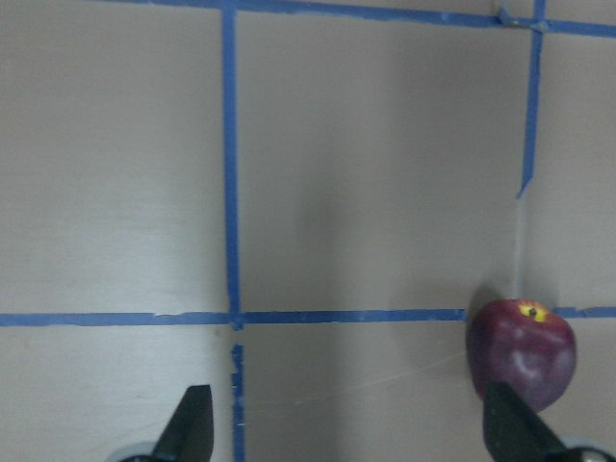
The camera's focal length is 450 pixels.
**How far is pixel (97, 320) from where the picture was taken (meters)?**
0.347 meters

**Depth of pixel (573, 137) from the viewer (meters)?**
0.371 meters

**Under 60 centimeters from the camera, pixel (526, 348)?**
yes

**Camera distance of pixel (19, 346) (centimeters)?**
34.4 centimeters

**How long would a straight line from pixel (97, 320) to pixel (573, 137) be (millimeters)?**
413 millimeters

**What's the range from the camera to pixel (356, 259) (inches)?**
14.3 inches

